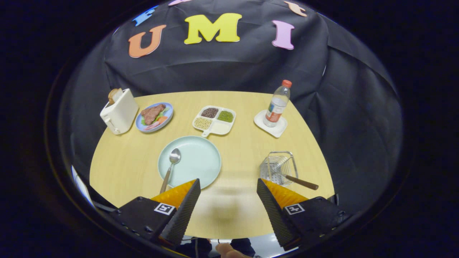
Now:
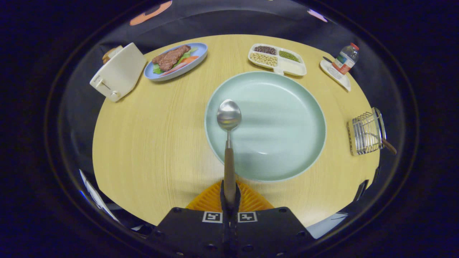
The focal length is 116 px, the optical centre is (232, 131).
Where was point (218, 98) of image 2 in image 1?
[166, 150]
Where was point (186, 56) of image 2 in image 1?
[160, 115]
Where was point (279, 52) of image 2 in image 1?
[219, 113]
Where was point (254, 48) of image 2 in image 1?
[201, 112]
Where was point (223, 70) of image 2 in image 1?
[177, 131]
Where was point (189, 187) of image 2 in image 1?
[149, 190]
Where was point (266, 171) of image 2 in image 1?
hidden
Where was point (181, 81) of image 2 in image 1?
[154, 135]
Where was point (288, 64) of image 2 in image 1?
[219, 125]
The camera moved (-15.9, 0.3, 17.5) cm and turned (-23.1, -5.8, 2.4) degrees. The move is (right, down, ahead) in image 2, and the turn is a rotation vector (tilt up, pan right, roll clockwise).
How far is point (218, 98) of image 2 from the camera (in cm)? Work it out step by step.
Same point in image 1: (166, 150)
Lens distortion: too large to triangulate
Depth by eye ~ 18.2 cm
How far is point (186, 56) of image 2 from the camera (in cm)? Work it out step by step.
Same point in image 1: (160, 115)
Lens distortion: too large to triangulate
Depth by eye ~ 24.2 cm
